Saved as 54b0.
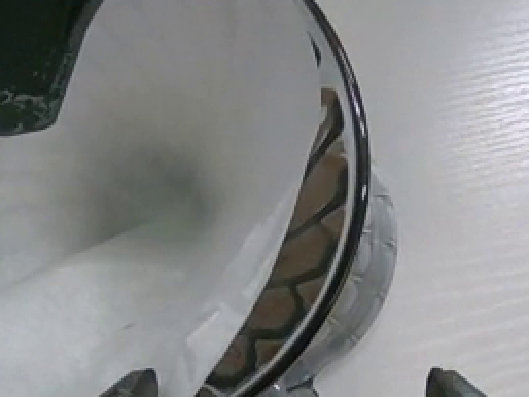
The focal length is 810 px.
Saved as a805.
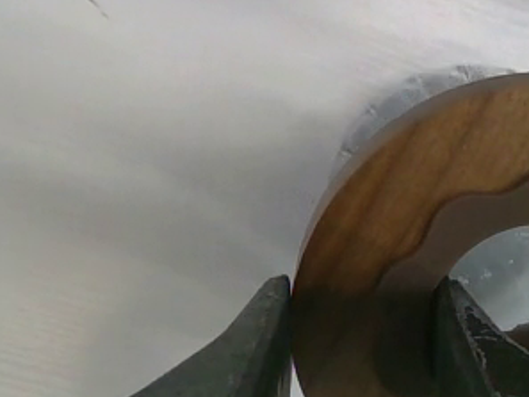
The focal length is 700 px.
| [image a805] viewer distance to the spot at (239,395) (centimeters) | 8.9 |
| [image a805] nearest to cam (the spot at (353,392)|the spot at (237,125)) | spot at (353,392) |
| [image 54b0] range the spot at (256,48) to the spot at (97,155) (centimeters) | 4.9 |
